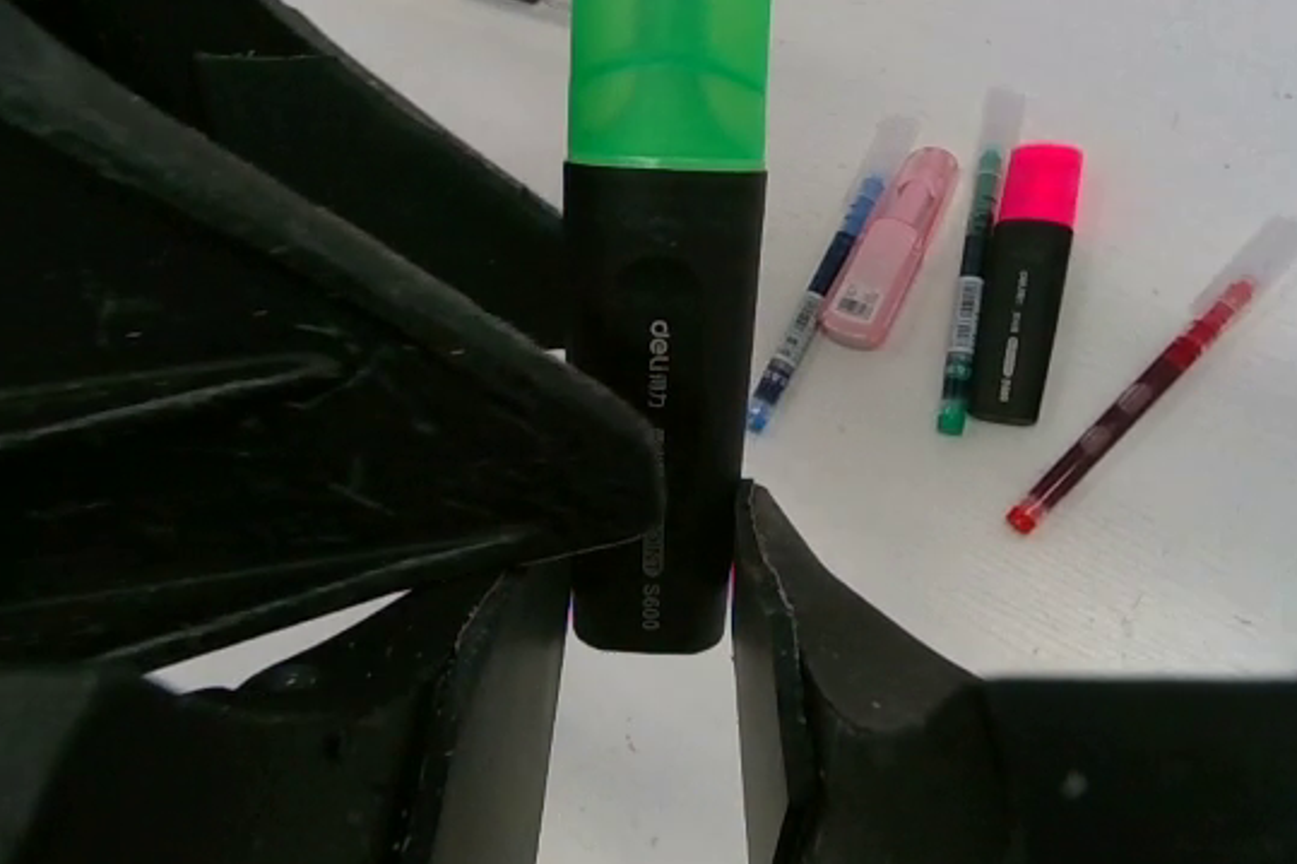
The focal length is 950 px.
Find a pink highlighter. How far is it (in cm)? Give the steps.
Pixel: (1031, 282)
Opposite edges: (986, 276), (1062, 289)
Apparent size = sqrt((1062 - 986)^2 + (289 - 276)^2) = 77 px
Physical size: about 2.6 cm
Depth = focal length * physical size / apparent size = 950 * 2.6 / 77 = 32.1 cm
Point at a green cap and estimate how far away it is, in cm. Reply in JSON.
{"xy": [670, 42], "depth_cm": 11.7}
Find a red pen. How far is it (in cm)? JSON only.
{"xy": [1151, 379], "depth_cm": 31.2}
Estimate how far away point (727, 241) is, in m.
0.12
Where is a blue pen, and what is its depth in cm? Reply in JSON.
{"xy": [833, 270], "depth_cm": 36.5}
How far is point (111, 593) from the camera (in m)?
0.09
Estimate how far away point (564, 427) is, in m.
0.10
